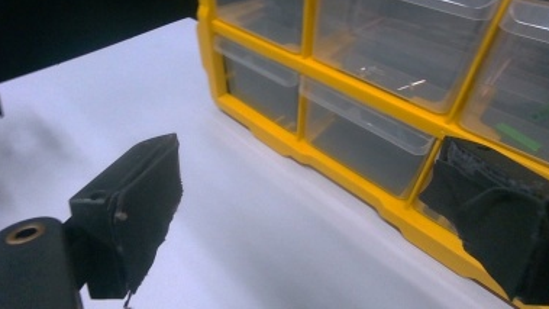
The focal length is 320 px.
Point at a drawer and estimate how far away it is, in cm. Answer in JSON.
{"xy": [404, 21], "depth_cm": 19.9}
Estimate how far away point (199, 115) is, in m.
0.400
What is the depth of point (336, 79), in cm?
24.9
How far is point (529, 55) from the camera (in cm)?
15.7
